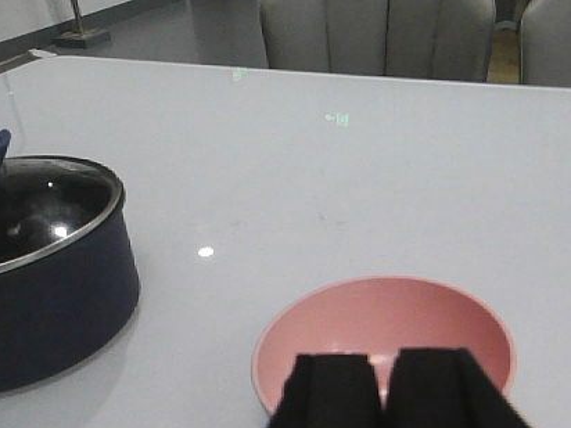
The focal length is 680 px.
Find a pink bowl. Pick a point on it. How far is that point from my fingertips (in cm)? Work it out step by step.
Where the fingertips would meet: pixel (385, 404), depth ≈ 11.7 cm
Pink bowl: pixel (376, 316), depth ≈ 41.3 cm
Forward = object depth - fingertip depth = 41.3 - 11.7 = 29.6 cm
Right of the fingertips ≈ 0.2 cm
Down from the fingertips ≈ 2.8 cm
Straight-line distance = √(forward² + right² + down²) = √(29.6² + 0.2² + 2.8²) = 29.7 cm
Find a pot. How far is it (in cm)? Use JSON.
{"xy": [33, 284], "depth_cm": 39.0}
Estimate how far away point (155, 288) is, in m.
0.510
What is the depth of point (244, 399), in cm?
40.5
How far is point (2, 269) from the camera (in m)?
0.376
